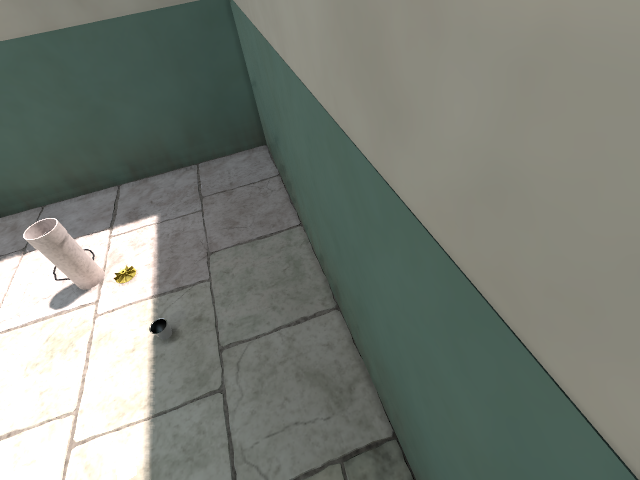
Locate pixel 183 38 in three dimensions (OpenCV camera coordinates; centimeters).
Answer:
(-88.9, -131.3, 215.7)

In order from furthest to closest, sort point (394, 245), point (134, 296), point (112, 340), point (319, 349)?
point (134, 296), point (112, 340), point (319, 349), point (394, 245)

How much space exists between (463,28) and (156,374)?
5.522 ft

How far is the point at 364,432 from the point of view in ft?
4.061

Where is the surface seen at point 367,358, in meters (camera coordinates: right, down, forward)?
(0.187, 0.466, 1.303)

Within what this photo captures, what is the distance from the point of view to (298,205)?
6.436 feet

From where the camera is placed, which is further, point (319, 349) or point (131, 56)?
point (131, 56)

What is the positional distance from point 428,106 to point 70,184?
2980 millimetres

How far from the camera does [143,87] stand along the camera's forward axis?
226.8 cm

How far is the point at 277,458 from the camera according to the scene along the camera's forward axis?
121.3 cm

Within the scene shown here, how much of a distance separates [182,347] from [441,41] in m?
1.632

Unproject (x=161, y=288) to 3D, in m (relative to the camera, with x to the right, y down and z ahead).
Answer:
(-0.885, 0.271, 1.849)

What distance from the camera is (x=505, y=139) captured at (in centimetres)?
28.5

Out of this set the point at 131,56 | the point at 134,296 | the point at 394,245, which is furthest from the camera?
the point at 131,56

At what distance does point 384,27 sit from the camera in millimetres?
418

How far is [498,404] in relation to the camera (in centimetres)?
43.3

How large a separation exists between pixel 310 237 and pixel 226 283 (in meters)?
0.528

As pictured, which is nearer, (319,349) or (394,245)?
(394,245)

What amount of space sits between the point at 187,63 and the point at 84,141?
936mm

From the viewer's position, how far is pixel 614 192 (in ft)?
0.696

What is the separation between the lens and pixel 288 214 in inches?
84.92

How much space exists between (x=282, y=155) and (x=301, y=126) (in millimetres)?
849
